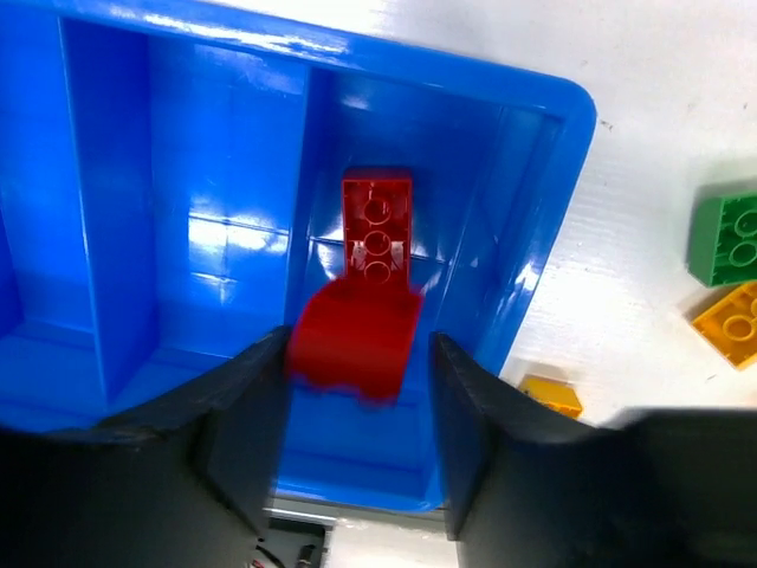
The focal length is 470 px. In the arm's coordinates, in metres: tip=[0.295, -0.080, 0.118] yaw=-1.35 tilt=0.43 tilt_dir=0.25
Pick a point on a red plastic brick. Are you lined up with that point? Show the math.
Red plastic brick: pixel (353, 328)
Spot straight below the gripper: (359, 340)
Offset right in the image ≈ -0.002 m
Offset up in the image ≈ 0.010 m
Image right, in the arm's axes = (cos(yaw), sin(yaw)) = (cos(-1.35), sin(-1.35)) = (0.219, -0.976)
Image up, in the arm's axes = (-sin(yaw), cos(yaw)) = (0.976, 0.219)
Move = offset right × image right + offset up × image up = -0.002 × (0.219, -0.976) + 0.010 × (0.976, 0.219) = (0.009, 0.004) m
Target = tip + move = (0.295, -0.080) + (0.009, 0.004) = (0.304, -0.076) m
Length of the move = √(0.009² + 0.004²) = 0.010 m
Lined up (within 0.02 m)? 0.010 < 0.02, so yes
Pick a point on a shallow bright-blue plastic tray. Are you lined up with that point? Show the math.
Shallow bright-blue plastic tray: pixel (450, 72)
Spot straight below the gripper: (359, 340)
Offset right in the image ≈ 0.026 m
Offset up in the image ≈ 0.078 m
Image right, in the arm's axes = (cos(yaw), sin(yaw)) = (cos(-1.35), sin(-1.35)) = (0.219, -0.976)
Image up, in the arm's axes = (-sin(yaw), cos(yaw)) = (0.976, 0.219)
Move = offset right × image right + offset up × image up = 0.026 × (0.219, -0.976) + 0.078 × (0.976, 0.219) = (0.082, -0.008) m
Target = tip + move = (0.295, -0.080) + (0.082, -0.008) = (0.377, -0.088) m
Length of the move = √(0.082² + (-0.008)²) = 0.082 m
Lined up (within 0.02 m)? 0.082 ≥ 0.02, so no
